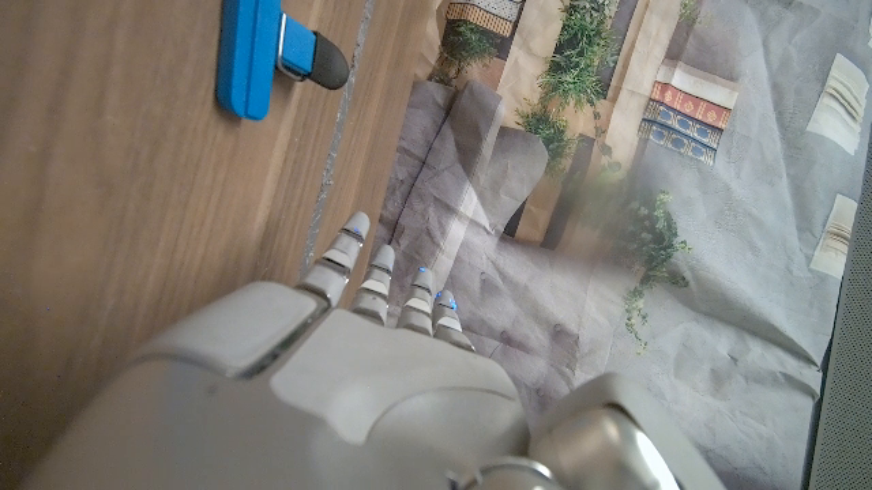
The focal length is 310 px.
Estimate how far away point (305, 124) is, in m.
0.214
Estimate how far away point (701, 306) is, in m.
0.541
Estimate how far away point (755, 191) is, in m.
0.533
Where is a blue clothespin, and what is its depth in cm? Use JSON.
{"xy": [267, 42], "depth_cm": 13.6}
